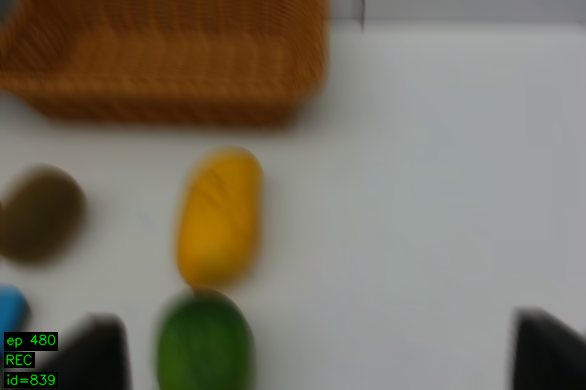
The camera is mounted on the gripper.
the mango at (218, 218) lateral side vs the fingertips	left
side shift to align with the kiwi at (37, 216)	left 19.4 cm
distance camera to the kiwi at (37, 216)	42.8 cm
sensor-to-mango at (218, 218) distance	40.5 cm
